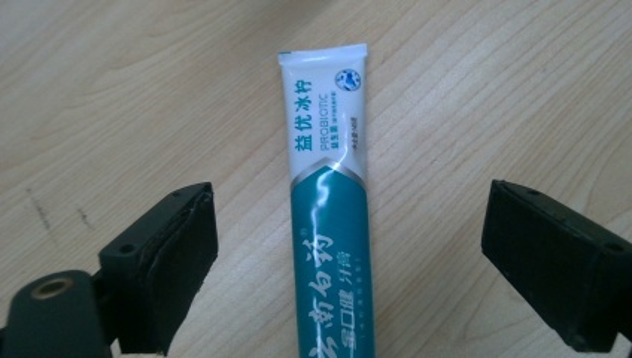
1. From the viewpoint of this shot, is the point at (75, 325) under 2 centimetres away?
No.
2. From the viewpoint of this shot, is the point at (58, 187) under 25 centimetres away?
Yes.
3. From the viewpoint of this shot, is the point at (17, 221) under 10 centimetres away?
No.
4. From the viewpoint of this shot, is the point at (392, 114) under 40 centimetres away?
Yes.
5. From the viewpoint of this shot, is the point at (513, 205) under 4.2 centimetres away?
No.
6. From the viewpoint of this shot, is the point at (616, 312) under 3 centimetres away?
No.
